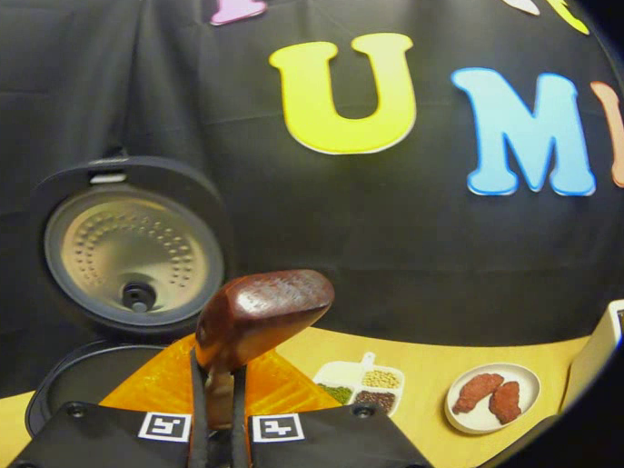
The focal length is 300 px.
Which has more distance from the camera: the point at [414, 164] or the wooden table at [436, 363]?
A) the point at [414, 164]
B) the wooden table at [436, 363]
A
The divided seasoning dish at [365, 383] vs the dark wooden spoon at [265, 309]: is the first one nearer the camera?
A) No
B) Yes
A
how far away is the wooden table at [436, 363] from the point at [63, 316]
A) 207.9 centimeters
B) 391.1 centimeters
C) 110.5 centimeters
C
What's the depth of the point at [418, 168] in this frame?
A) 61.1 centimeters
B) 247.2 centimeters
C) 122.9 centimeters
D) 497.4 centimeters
A
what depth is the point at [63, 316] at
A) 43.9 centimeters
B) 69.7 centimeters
B
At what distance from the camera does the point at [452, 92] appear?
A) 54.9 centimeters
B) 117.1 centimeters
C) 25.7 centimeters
A
